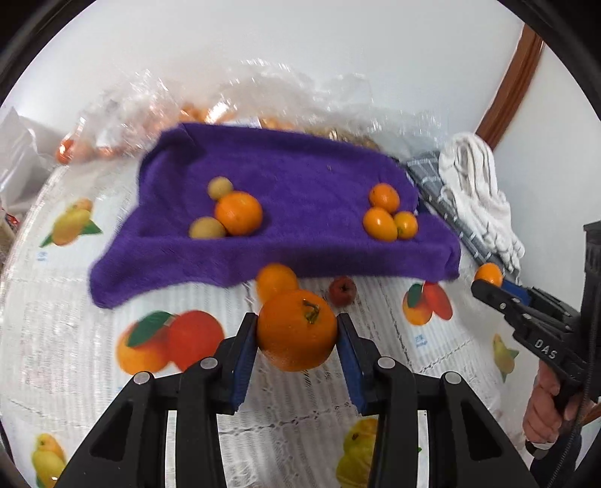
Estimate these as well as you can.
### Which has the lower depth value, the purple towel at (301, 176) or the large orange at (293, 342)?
the large orange

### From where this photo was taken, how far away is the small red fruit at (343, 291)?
17.8 centimeters

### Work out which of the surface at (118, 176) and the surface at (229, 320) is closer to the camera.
the surface at (229, 320)

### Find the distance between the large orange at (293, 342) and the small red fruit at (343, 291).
8.9 centimeters

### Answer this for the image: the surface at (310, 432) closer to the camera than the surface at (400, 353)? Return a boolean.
true

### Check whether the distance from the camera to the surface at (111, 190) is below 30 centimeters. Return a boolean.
true

